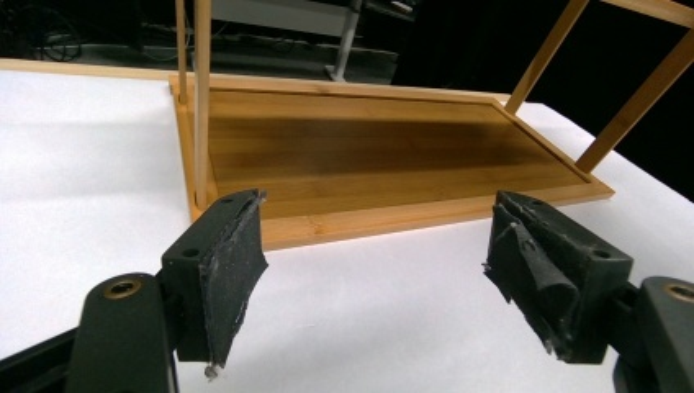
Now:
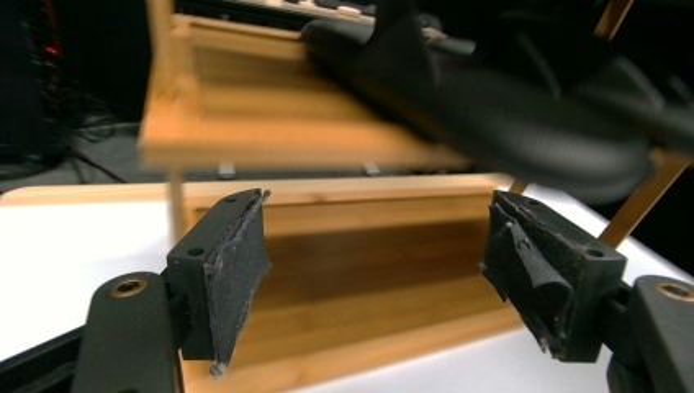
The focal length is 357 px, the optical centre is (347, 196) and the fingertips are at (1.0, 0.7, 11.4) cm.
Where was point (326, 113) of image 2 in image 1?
out of view
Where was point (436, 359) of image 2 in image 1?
[445, 229]
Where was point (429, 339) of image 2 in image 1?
[439, 212]
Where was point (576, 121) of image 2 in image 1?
out of view
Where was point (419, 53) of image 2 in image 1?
out of view
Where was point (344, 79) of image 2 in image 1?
out of view
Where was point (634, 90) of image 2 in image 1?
out of view
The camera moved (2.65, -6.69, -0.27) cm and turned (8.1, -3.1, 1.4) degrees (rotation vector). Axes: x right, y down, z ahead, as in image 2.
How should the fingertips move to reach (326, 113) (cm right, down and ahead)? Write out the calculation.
Match in image 1: out of view, so can't triangulate
Depth ≈ 17.6 cm
Right of the camera = (x - centre x) * depth / focal length = (326 - 347) * 17.6 / 357 = -1.0 cm
Down from the camera = (y - centre y) * depth / focal length = (113 - 196) * 17.6 / 357 = -4.1 cm
From the fingertips = (right, down, depth) - fingertips = (-1.0, -4.1, 17.6) - (1.0, 0.7, 11.4) = (-2.0, -4.8, 6.2) cm
Would closing now pinch that exact spot? no
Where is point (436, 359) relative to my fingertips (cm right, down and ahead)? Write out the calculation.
Match in image 1: (445, 229)
Lens distortion: small
With the camera's turn undone = (445, 229) rotated by (-8.1, 3.1, -1.4) degrees = (470, 279)
Shift in y = 279 - 359 = -80 px
Pixels from centre = 279 - 196 = 83 px
Depth = (focal length * move down - pixels from centre * move ahead) / shift = (357 * (-6.69) - 83 * (-0.27)) / (-80) = (-2388.33 - (-22.41)) / (-80) = -2365.92 / (-80) = 29.6 cm
Right of the camera = (x - centre x) * depth / focal length = (436 - 347) * 29.6 / 357 = 7.4 cm
Down from the camera = (y - centre y) * depth / focal length = (359 - 196) * 29.6 / 357 = 13.5 cm
From the fingertips = (right, down, depth) - fingertips = (7.4, 13.5, 29.6) - (1.0, 0.7, 11.4) = (6.4, 12.8, 18.2) cm
Would closing now pinch that exact spot? no
